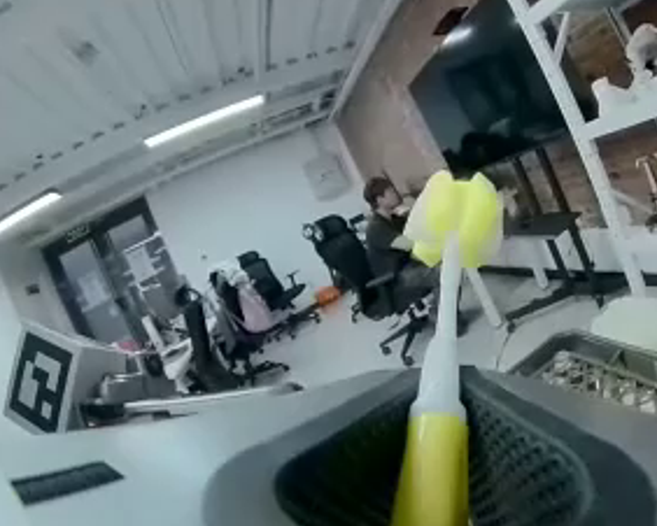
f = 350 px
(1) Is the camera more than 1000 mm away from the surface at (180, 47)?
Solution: Yep.
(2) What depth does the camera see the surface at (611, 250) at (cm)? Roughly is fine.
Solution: Roughly 155 cm from the viewpoint.
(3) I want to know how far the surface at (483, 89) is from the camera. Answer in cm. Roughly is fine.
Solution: Depth: 141 cm.
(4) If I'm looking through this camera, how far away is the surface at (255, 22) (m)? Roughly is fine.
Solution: About 2.55 m.
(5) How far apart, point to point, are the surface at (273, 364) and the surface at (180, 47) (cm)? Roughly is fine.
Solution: About 296 cm, straight-line.
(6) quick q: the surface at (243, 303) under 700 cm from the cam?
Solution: Yep.
